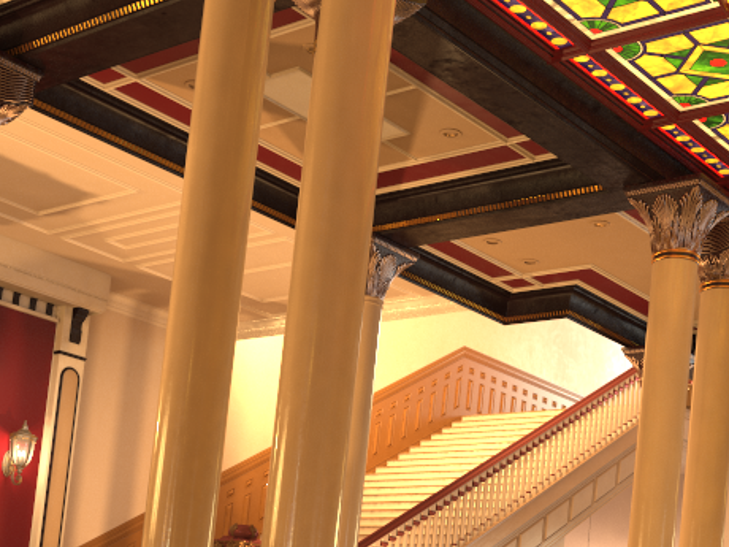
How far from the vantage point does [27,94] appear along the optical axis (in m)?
10.0

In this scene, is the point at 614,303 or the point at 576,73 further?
the point at 614,303

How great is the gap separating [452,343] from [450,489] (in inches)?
271

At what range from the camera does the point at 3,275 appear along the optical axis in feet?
50.1

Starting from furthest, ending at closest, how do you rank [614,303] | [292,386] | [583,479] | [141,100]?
1. [583,479]
2. [614,303]
3. [141,100]
4. [292,386]

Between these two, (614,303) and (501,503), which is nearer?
(614,303)

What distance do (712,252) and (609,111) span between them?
1.75 m

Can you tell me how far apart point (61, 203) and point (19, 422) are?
2.87 meters

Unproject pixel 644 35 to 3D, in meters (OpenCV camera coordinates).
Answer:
(1.76, -1.48, 9.31)

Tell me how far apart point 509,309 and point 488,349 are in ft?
26.3

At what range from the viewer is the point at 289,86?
35.1 ft

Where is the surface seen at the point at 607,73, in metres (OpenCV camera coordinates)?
(1.64, -1.33, 9.96)

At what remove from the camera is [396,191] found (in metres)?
12.5

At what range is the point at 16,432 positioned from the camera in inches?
601

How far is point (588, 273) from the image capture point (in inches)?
561

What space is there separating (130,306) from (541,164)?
7314mm

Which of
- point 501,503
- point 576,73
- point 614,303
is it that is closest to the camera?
point 576,73

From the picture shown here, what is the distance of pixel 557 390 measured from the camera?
24.6m

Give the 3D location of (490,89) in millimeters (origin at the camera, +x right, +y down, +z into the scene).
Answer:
(819, -1192, 9690)

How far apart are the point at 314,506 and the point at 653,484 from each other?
4.89 metres

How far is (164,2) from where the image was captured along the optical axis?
29.6 feet

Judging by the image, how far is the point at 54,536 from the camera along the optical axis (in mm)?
15582

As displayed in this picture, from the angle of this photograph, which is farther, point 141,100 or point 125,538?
point 125,538
